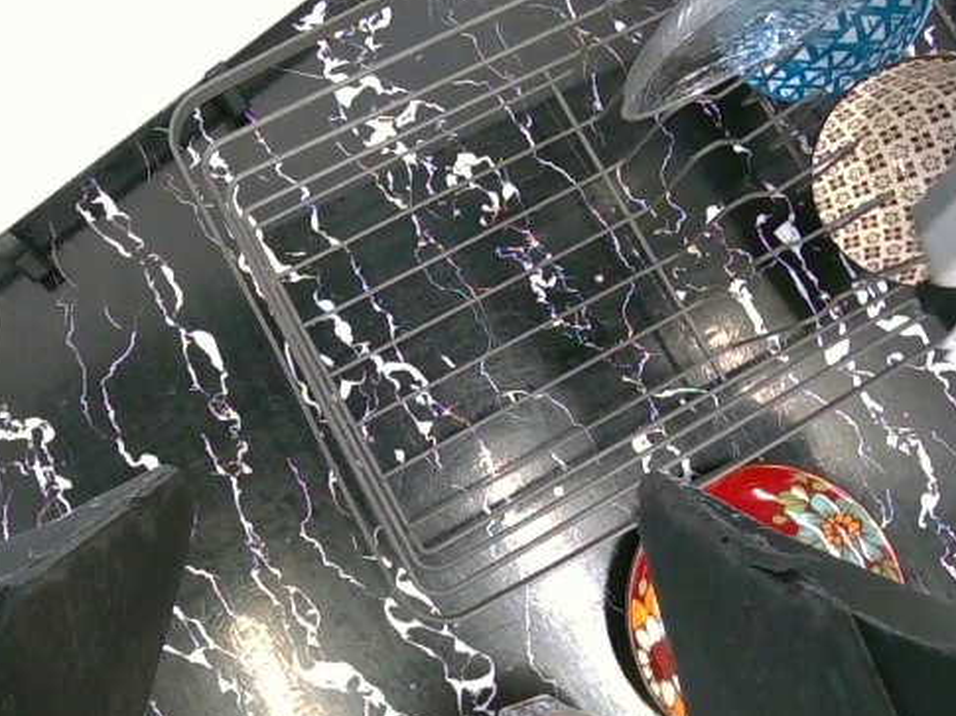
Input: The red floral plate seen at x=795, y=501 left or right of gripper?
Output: right
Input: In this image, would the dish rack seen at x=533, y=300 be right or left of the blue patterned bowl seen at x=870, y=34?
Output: left
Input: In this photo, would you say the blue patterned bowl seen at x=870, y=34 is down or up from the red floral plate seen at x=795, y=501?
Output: up
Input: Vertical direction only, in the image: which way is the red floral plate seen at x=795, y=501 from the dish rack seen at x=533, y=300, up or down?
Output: down
